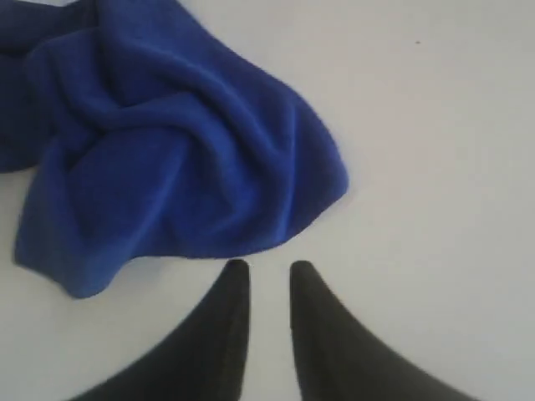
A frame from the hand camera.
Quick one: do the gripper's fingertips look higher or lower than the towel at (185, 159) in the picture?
Lower
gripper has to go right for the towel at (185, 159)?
No
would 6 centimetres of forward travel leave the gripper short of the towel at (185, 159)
Yes
